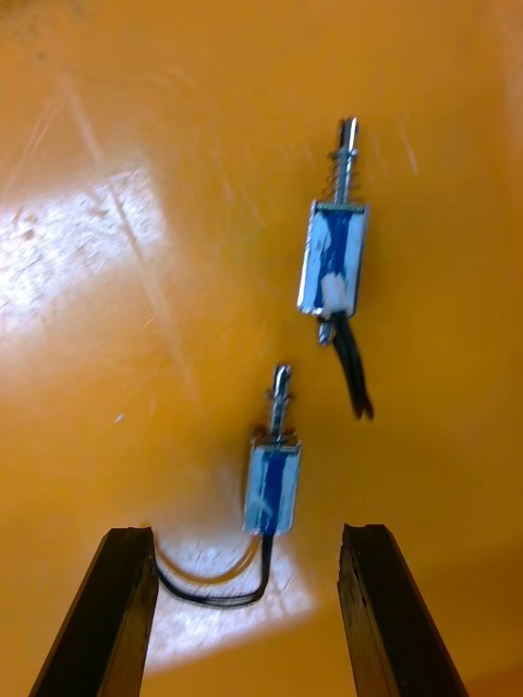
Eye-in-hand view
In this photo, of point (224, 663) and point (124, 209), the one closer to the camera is point (124, 209).
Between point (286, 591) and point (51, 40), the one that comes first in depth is point (51, 40).
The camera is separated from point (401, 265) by 12.9 cm.
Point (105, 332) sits 12.9 cm from the camera.
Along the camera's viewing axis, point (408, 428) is 14.0 cm out.
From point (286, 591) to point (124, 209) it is 13.9 cm.
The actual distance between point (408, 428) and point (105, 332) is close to 10.1 cm.
